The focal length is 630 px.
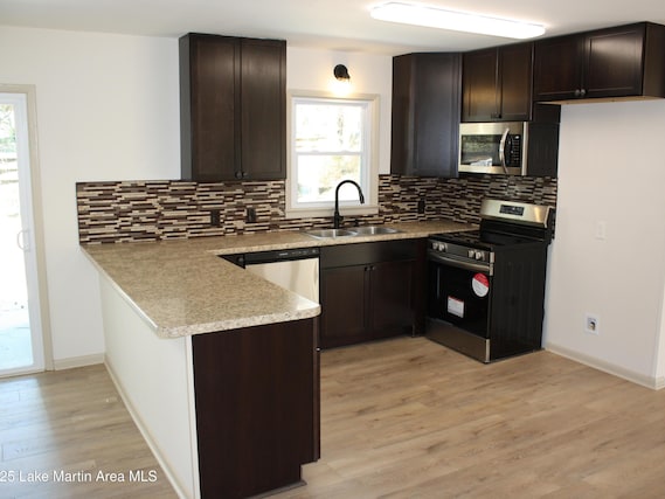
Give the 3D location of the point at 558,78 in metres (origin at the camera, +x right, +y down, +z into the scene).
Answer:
(1.54, -1.16, 4.25)

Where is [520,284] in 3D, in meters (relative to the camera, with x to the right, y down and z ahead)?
(1.41, 0.26, 4.67)

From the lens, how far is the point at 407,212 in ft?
18.8

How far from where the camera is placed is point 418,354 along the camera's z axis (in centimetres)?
477

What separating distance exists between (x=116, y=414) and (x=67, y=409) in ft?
1.05

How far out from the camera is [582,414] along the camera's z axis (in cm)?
372

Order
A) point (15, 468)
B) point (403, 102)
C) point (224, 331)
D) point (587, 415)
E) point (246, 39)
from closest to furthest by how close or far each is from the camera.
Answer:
point (224, 331) < point (15, 468) < point (587, 415) < point (246, 39) < point (403, 102)

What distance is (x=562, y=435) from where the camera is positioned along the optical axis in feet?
11.3

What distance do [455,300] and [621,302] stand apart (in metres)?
1.18

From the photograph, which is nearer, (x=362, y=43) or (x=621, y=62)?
(x=621, y=62)

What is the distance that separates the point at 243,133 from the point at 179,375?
7.48ft

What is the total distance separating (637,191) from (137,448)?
11.4 ft

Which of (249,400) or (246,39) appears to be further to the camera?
(246,39)

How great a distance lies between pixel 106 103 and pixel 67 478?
8.30 ft

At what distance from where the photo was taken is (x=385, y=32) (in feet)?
13.8

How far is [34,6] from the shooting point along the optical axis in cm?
347

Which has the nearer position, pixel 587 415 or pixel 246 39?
pixel 587 415

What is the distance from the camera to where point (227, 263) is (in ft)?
12.5

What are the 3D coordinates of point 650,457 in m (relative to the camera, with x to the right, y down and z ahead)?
(1.64, 1.07, 3.20)

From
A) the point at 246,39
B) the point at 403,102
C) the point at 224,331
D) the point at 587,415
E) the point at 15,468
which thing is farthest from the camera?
the point at 403,102

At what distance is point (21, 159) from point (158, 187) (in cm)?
90

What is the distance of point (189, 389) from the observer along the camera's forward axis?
259cm

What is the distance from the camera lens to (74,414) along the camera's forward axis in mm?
3735
